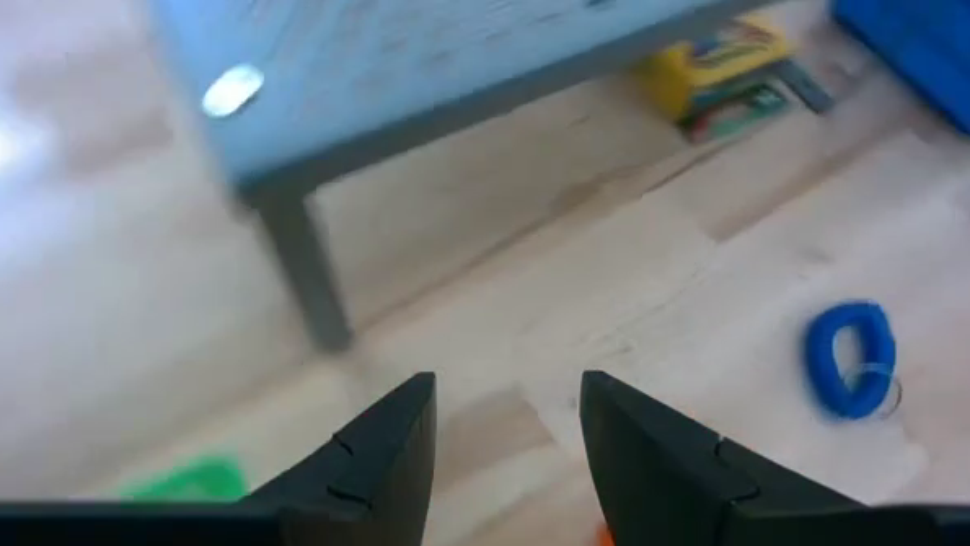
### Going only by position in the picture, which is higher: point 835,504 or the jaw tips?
In the picture, the jaw tips appear higher than point 835,504.

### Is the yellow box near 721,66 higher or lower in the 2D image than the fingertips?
In the 2D image, the yellow box near 721,66 appears higher than the fingertips.

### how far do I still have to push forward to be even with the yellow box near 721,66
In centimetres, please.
20.9 cm.

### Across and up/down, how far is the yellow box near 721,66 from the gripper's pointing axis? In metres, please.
The sideways and vertical offset from the gripper's axis to the yellow box near 721,66 is 0.126 m to the right and 0.077 m up.

